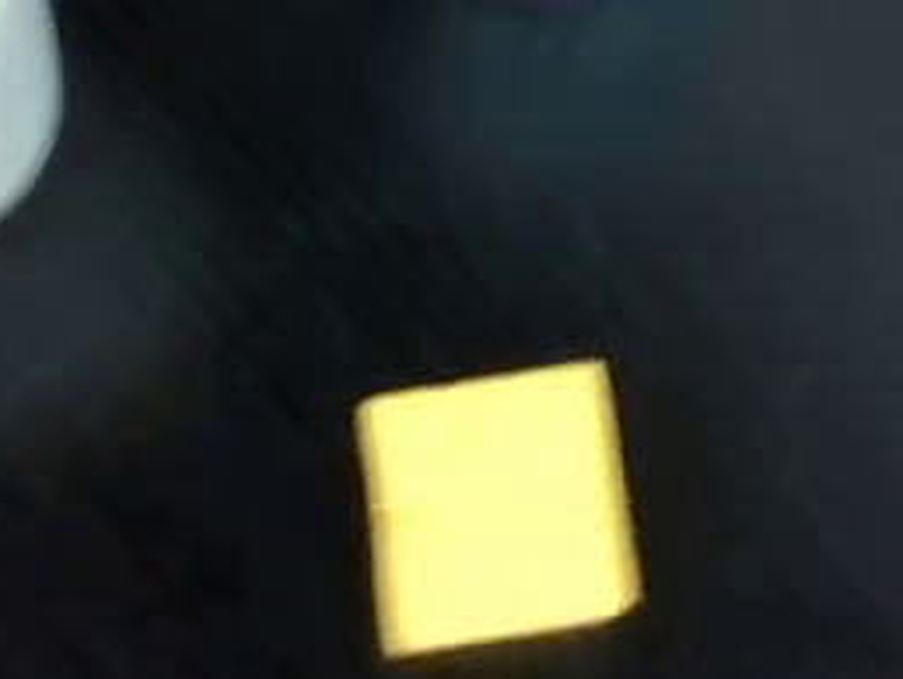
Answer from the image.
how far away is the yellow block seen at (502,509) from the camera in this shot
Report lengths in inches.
13.1 inches
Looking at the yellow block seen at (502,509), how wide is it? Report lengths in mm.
41 millimeters
